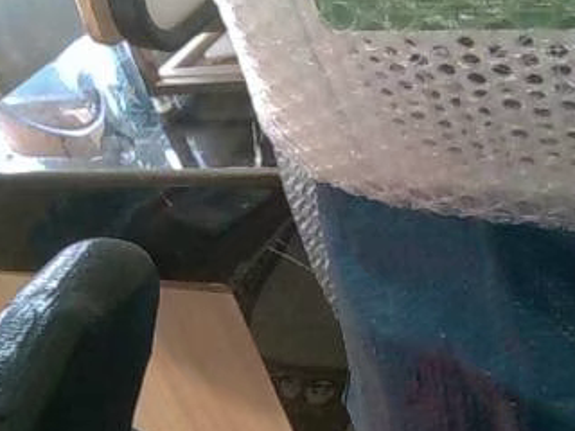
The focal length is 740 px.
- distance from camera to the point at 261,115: 24.5 centimetres
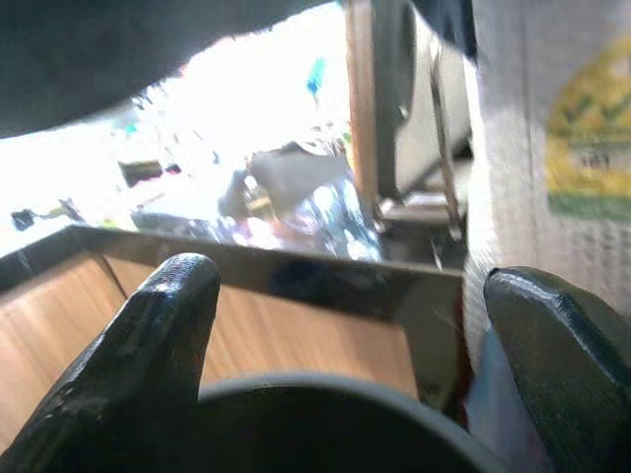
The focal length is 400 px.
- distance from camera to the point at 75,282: 98.7 centimetres
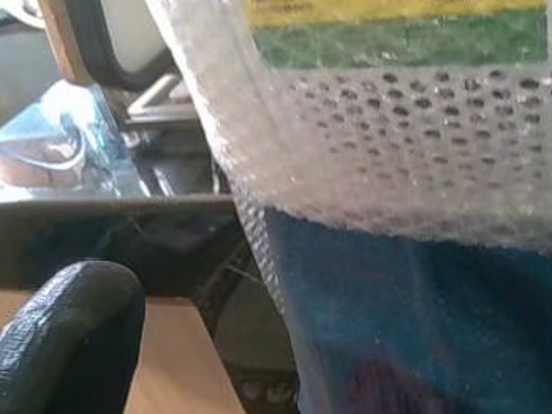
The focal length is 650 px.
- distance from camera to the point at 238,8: 17.8 centimetres
